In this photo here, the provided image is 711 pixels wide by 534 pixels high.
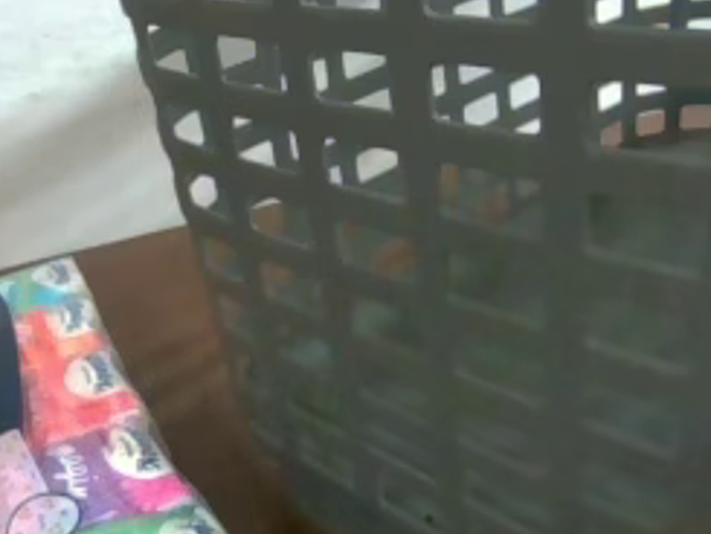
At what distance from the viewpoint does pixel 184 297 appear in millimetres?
542

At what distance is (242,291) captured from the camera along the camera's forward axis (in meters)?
0.29

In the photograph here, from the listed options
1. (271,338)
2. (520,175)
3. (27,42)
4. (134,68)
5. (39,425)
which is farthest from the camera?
(134,68)

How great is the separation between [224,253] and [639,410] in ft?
0.47

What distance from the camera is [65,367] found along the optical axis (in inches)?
14.38

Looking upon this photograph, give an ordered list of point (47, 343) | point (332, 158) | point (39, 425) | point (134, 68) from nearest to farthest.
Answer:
point (332, 158), point (39, 425), point (47, 343), point (134, 68)

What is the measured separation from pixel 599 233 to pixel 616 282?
1.1cm

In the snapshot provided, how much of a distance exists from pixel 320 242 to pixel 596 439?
8.4 centimetres

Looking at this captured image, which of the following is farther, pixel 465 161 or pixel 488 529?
pixel 488 529

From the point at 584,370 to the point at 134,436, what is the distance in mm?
168

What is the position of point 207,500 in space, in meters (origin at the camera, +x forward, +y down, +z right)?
(0.381, 0.097, -0.061)

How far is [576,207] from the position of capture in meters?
0.20

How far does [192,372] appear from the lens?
47.0cm

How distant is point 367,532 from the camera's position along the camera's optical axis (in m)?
0.33

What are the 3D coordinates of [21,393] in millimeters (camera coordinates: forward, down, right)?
(352, 49, -131)

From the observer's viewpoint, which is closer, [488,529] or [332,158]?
[332,158]

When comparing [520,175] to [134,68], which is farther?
[134,68]

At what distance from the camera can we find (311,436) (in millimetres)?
315

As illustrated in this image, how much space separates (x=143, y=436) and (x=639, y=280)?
19.0cm

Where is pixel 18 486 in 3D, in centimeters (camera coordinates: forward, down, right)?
(30.0, 7.4, -11.3)

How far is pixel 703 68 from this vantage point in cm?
16.5

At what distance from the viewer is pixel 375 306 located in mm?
264

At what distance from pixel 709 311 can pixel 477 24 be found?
0.07 m
